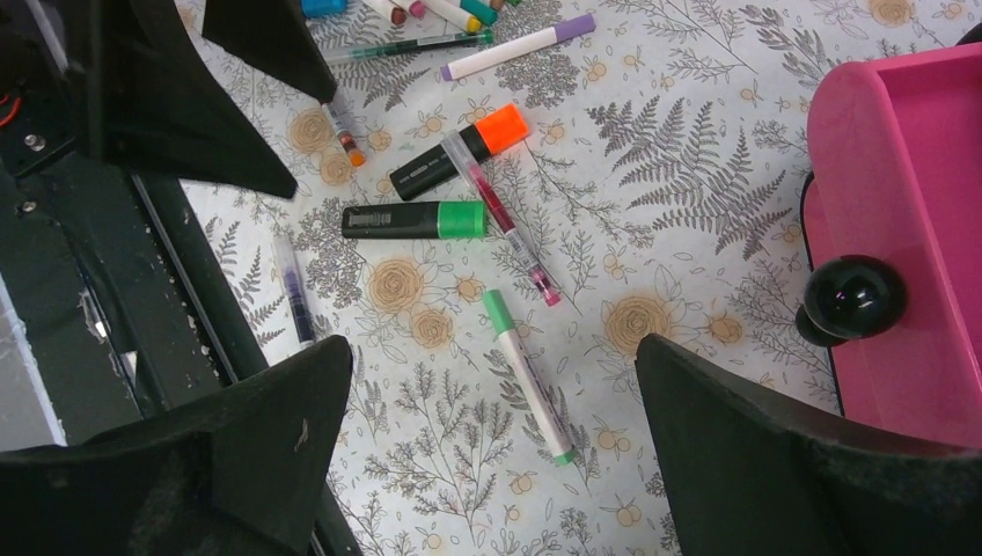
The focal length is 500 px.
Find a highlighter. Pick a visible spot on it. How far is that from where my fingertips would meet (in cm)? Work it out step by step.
Where the fingertips would meet: at (493, 345), depth ≈ 14.9 cm
Highlighter: at (452, 219), depth ≈ 34.9 cm
Ahead = object depth − fingertip depth = 34.9 − 14.9 = 20.0 cm
Right of the fingertips ≈ -2.9 cm
Down from the fingertips ≈ -6.3 cm
Total distance = √(ahead² + right² + down²) = √(20.0² + (-2.9)² + (-6.3)²) = 21.2 cm
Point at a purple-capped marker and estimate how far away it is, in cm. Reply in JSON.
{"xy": [574, 28], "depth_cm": 38.1}
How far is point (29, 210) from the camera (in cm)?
40.4
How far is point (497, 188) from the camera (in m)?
0.368
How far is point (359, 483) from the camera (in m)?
0.335
